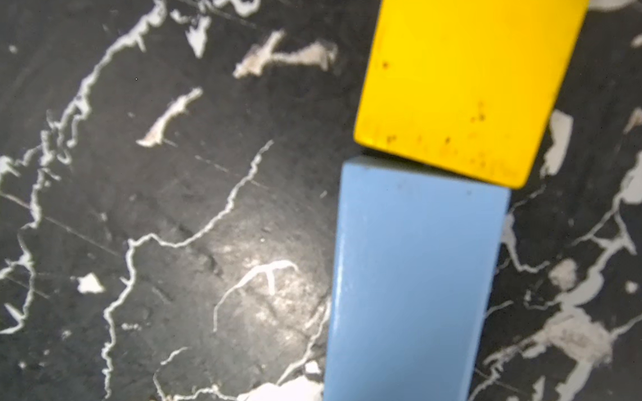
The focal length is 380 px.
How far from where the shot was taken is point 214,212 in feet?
0.280

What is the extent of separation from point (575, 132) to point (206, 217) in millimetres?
75

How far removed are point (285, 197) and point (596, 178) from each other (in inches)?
2.40

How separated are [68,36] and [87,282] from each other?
4.9 cm

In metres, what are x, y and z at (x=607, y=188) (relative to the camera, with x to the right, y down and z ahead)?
(0.054, -0.002, 0.063)

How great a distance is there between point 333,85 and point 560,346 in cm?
6.9

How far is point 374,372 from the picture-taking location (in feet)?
0.222

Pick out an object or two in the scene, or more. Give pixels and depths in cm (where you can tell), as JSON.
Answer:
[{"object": "yellow block", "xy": [484, 31], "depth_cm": 5.3}, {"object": "light blue block", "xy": [408, 315]}]

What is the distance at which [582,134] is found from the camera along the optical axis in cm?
6.3

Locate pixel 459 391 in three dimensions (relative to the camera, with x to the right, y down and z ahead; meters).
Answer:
(0.026, 0.033, 0.064)

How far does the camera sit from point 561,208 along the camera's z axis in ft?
0.217

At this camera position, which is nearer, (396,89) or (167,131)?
(396,89)

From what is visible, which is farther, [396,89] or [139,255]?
[139,255]

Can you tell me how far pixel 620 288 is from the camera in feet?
0.215

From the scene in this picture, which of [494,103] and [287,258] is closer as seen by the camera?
[494,103]

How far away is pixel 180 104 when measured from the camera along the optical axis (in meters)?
0.082

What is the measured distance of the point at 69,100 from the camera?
0.088 meters

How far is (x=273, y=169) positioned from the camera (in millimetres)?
80
